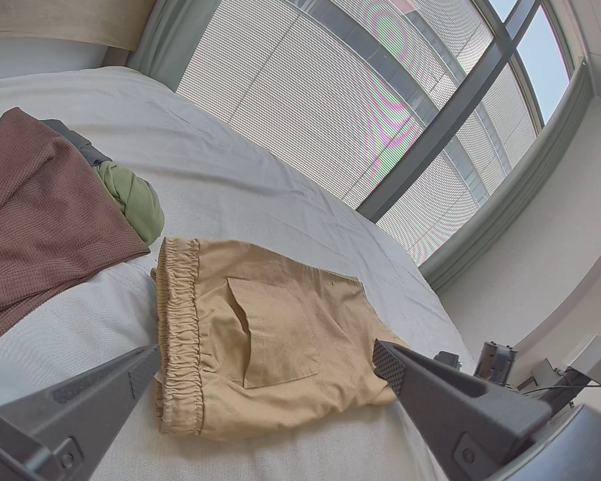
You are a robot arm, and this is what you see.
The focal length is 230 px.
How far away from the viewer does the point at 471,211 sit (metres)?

1.601m

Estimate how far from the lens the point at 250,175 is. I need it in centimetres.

62.6cm

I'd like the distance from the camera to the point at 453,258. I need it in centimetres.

167.3cm

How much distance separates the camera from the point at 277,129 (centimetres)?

112.8cm

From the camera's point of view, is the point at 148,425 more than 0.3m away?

no

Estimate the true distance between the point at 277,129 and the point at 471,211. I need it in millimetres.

1576mm

